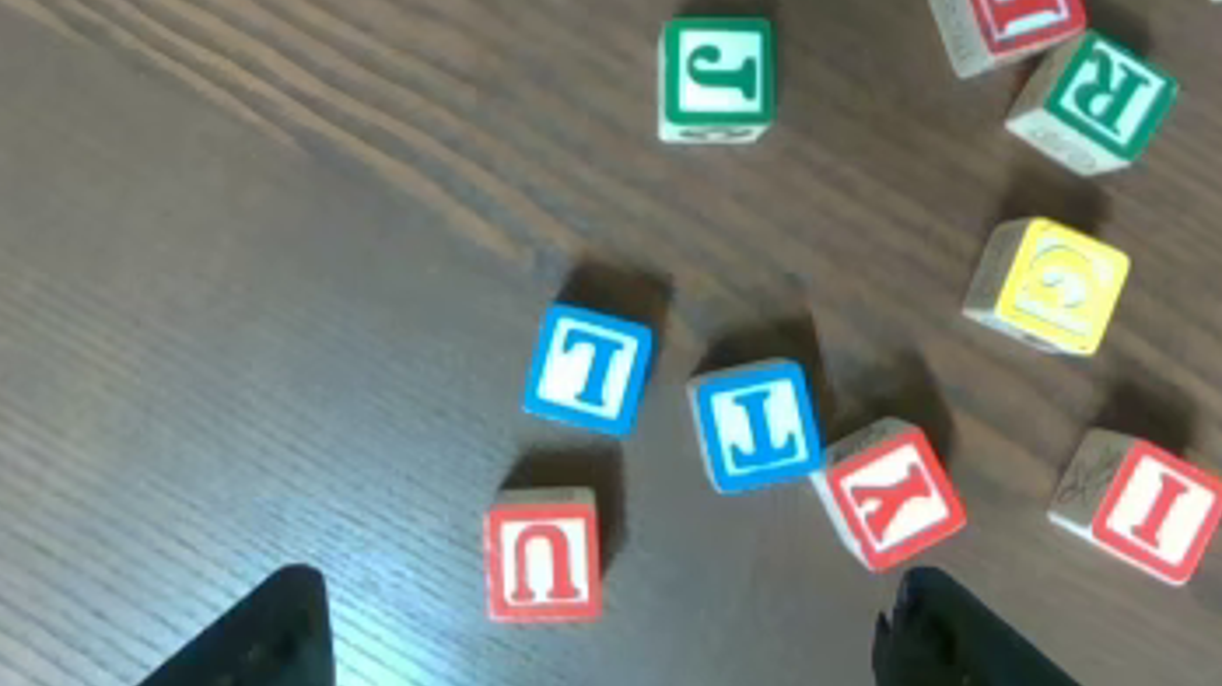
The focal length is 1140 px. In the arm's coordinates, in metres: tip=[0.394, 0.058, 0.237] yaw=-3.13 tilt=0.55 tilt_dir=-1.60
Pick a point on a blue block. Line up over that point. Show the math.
Blue block: at (593, 351)
Spot straight below the gripper: (570, 429)
Error right in the picture ~ 0.006 m
Error up in the picture ~ 0.021 m
Picture right, in the arm's axes = (cos(yaw), sin(yaw)) = (cos(-3.13), sin(-3.13)) = (-1.000, -0.012)
Picture up, in the arm's axes = (-sin(yaw), cos(yaw)) = (0.012, -1.000)
Move = error right * picture right + error up * picture up = 0.006 * (-1.000, -0.012) + 0.021 * (0.012, -1.000) = (-0.006, -0.021) m
New position = tip + move = (0.394, 0.058) + (-0.006, -0.021) = (0.388, 0.037) m
Distance to move = sqrt((-0.006)**2 + (-0.021)**2) = 0.022 m
Lined up before the move (within 0.02 m)? 0.022 >= 0.02, so no
